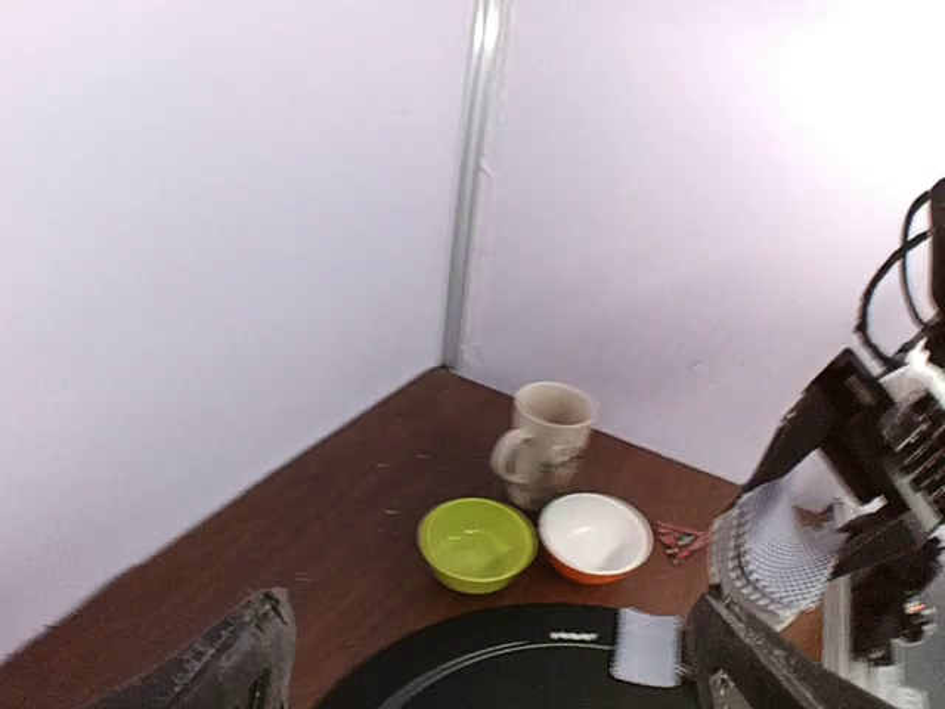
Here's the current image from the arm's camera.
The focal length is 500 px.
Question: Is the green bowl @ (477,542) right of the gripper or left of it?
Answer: Left.

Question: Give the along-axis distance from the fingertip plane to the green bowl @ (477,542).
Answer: 33.0cm.

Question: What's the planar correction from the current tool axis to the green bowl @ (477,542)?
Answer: Left by 1.6cm, then down by 30.3cm.

